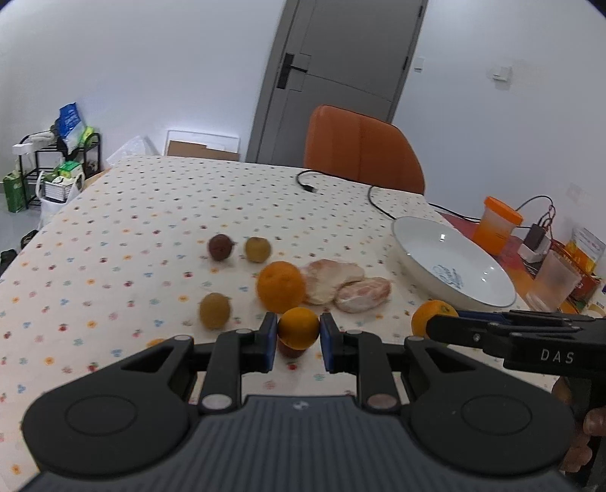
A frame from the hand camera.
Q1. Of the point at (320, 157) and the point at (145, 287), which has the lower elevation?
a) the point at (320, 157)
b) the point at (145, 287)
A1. b

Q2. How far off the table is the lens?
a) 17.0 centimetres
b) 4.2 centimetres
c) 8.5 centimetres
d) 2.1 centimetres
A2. a

